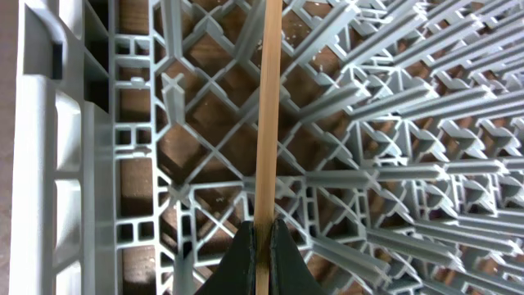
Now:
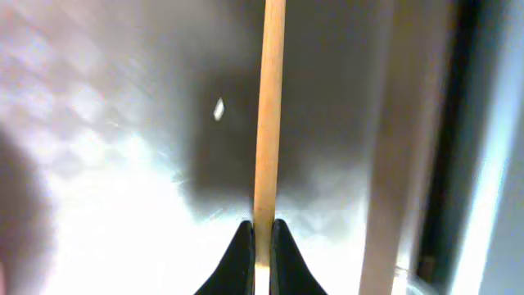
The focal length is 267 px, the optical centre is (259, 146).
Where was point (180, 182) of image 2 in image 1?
out of view
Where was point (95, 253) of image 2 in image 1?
out of view
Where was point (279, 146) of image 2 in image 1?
out of view
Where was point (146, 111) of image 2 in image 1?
out of view
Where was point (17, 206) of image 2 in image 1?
out of view
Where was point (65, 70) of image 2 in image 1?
out of view
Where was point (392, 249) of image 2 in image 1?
out of view
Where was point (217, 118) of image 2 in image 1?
out of view
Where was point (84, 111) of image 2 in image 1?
out of view
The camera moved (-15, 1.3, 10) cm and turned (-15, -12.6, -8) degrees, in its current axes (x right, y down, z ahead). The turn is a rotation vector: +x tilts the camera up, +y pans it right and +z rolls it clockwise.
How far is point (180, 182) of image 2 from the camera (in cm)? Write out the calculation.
Same point in image 1: out of view, so can't triangulate
Estimated depth ≈ 11.4 cm
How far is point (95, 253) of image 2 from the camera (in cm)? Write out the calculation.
Same point in image 1: out of view, so can't triangulate
Estimated depth ≈ 11.7 cm
